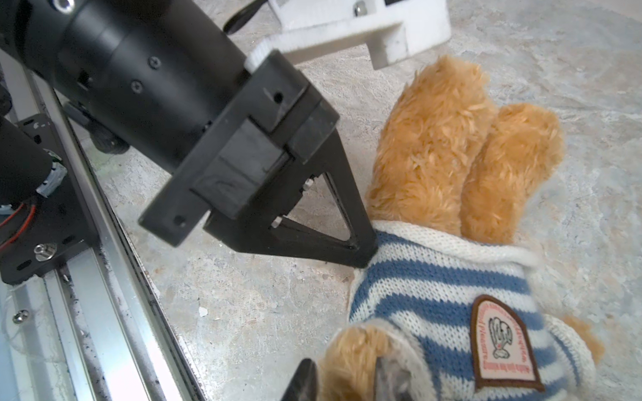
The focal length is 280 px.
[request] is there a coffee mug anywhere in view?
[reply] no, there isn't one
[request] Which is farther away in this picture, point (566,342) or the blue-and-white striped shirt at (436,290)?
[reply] Point (566,342).
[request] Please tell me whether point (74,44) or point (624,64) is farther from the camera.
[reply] Point (624,64).
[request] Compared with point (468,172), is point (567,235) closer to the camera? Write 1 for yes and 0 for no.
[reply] 0
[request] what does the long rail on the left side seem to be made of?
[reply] it looks like it's made of shiny metal, probably aluminum.
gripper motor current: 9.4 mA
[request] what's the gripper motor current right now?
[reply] 9.4 mA
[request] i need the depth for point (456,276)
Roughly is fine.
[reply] 5 inches.
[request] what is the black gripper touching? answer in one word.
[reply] toy
